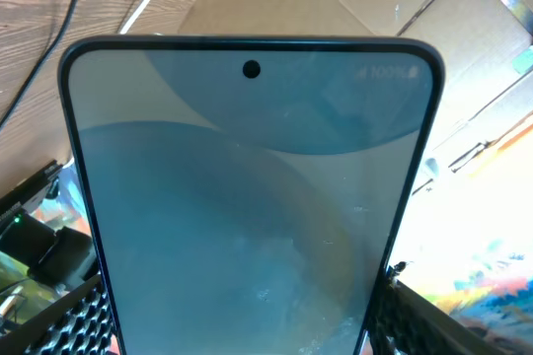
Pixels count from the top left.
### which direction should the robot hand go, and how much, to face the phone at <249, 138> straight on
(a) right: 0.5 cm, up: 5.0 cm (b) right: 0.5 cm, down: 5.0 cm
a

